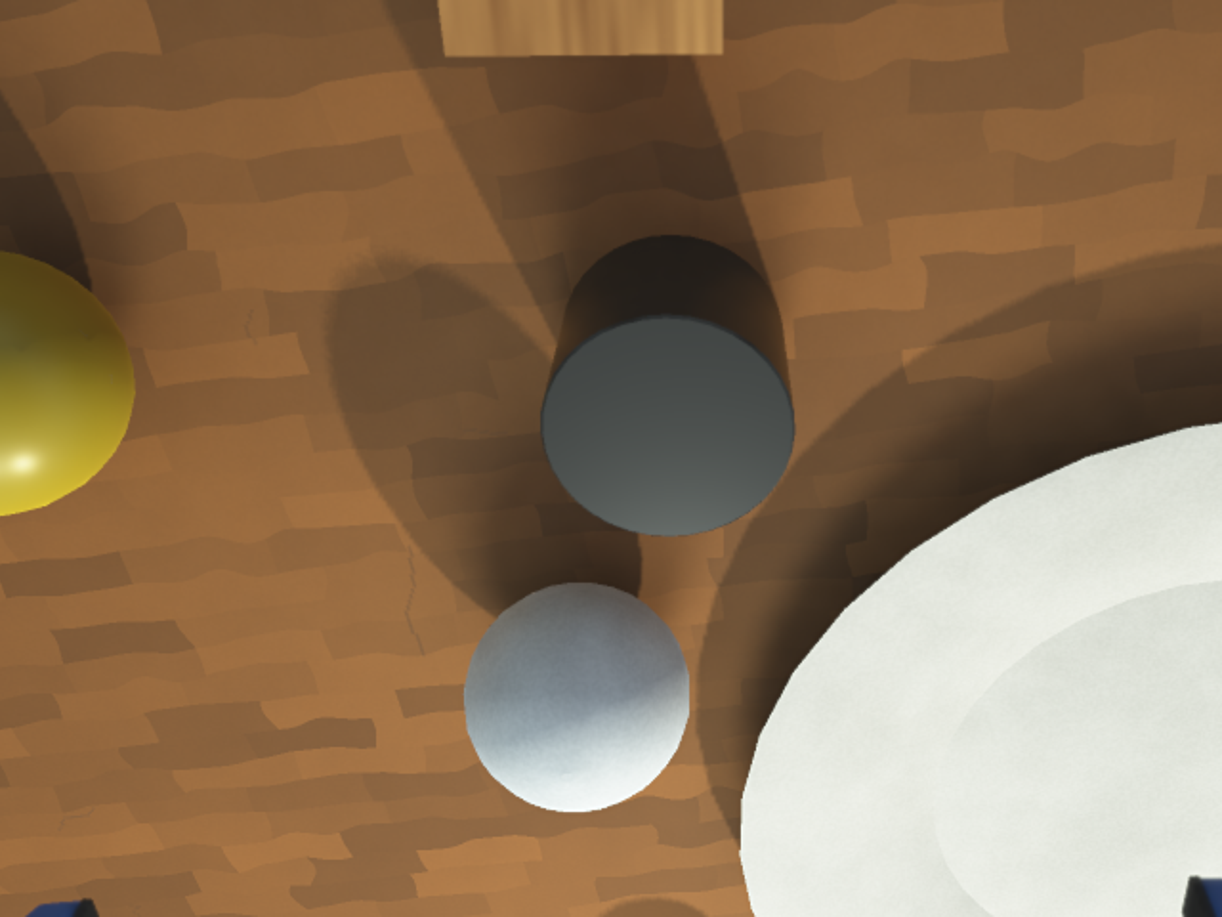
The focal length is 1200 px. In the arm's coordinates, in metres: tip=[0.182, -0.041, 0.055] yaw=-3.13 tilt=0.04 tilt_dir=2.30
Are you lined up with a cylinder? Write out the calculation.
Cylinder: pixel (669, 388)
Going straight down, the gripper lands at: (671, 364)
Error right in the picture ≈ -0.001 m
Error up in the picture ≈ -0.004 m
Picture right, in the arm's axes = (cos(yaw), sin(yaw)) = (cos(-3.13), sin(-3.13)) = (-1.000, -0.012)
Picture up, in the arm's axes = (-sin(yaw), cos(yaw)) = (0.012, -1.000)
Move = error right × picture right + error up × picture up = -0.001 × (-1.000, -0.012) + (-0.004) × (0.012, -1.000) = (0.001, 0.004) m
Goal = tip + move = (0.182, -0.041) + (0.001, 0.004) = (0.183, -0.037) m
Length of the move = √(0.001² + 0.004²) = 0.004 m
Lined up (within 0.02 m)? 0.004 < 0.02, so yes
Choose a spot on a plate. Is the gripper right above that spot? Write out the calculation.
Plate: pixel (1190, 690)
Going straight down, the gripper lands at: (671, 364)
Error right in the picture ≈ 0.105 m
Error up in the picture ≈ -0.097 m
Picture right, in the arm's axes = (cos(yaw), sin(yaw)) = (cos(-3.13), sin(-3.13)) = (-1.000, -0.012)
Picture up, in the arm's axes = (-sin(yaw), cos(yaw)) = (0.012, -1.000)
Move = error right × picture right + error up × picture up = 0.105 × (-1.000, -0.012) + (-0.097) × (0.012, -1.000) = (-0.106, 0.096) m
Goal = tip + move = (0.182, -0.041) + (-0.106, 0.096) = (0.076, 0.055) m
Length of the move = √((-0.106)² + 0.096²) = 0.143 m
Lined up (within 0.02 m)? 0.143 ≥ 0.02, so no
